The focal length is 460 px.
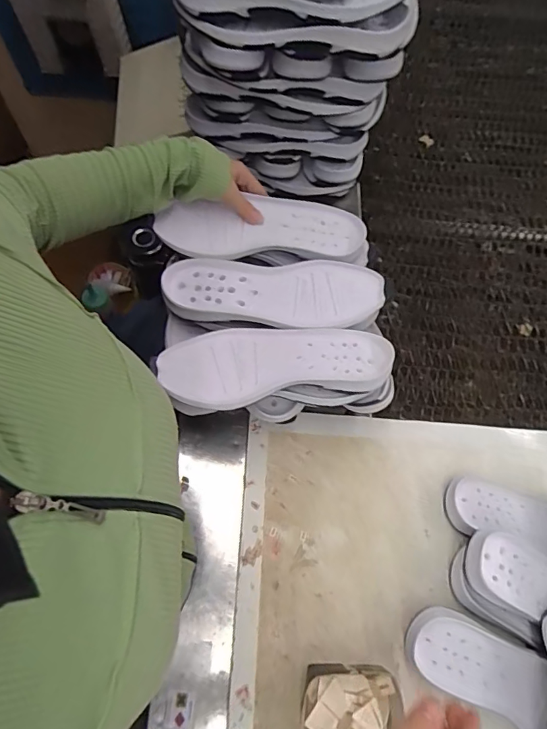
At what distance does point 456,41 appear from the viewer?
1058 millimetres

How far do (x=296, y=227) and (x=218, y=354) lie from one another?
204 mm

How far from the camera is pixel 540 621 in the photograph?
1.588 feet

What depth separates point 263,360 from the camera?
51.4 cm

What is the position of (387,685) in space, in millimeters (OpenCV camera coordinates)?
(117, 330, 472)

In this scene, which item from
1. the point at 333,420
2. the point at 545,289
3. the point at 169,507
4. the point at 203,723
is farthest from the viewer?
the point at 545,289

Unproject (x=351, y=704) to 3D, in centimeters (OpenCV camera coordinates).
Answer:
(8.2, 35.6, 48.0)

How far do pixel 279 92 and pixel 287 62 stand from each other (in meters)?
0.044

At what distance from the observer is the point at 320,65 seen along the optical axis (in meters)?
0.554

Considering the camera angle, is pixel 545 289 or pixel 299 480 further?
pixel 545 289

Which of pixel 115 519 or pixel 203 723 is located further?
pixel 203 723

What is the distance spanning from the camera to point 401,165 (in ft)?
2.840

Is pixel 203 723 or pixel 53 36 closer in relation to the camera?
pixel 203 723

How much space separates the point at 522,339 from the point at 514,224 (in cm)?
23.4

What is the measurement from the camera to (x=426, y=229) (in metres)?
0.807

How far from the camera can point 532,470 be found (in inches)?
24.37

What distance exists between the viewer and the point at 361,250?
600 mm

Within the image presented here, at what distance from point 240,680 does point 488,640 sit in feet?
0.890

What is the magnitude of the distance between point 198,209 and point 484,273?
49.9 centimetres

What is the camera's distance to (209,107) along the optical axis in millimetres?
637

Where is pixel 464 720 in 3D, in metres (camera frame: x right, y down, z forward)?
(0.142, 0.264, 0.340)

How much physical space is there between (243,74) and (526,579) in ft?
2.188

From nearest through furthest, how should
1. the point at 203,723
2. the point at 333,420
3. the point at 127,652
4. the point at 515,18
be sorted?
the point at 127,652
the point at 203,723
the point at 333,420
the point at 515,18
